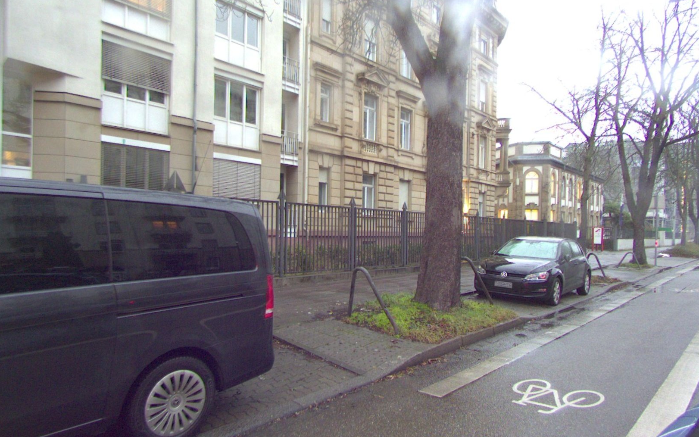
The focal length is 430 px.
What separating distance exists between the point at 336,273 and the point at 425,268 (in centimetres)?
429

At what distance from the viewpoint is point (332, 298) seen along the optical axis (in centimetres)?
844

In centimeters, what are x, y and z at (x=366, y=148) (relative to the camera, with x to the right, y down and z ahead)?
(81, -337, 2150)

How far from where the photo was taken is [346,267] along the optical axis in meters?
11.8

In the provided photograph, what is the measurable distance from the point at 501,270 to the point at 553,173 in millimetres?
36169

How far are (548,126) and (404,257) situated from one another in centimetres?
635

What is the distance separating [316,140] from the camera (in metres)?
19.1

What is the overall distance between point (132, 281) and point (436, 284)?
5.29m

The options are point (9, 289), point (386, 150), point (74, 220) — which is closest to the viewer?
point (9, 289)

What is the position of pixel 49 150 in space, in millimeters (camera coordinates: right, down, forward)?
(-8473, -1856, 11638)

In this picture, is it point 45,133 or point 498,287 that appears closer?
point 498,287

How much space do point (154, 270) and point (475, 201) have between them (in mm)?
28603

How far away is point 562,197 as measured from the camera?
43.5 metres

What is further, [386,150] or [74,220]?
[386,150]

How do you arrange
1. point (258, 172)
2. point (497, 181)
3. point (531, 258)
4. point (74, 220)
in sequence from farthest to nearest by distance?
1. point (497, 181)
2. point (258, 172)
3. point (531, 258)
4. point (74, 220)

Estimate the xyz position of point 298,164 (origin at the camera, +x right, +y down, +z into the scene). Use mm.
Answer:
(-2169, -2206, 18241)

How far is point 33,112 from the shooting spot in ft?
38.1

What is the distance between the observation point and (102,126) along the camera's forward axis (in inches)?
490

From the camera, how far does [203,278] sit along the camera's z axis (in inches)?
125

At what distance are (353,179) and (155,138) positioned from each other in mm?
9538

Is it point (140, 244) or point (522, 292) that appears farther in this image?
point (522, 292)

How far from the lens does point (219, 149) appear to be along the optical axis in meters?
15.4

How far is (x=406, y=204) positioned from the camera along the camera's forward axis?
1401 centimetres
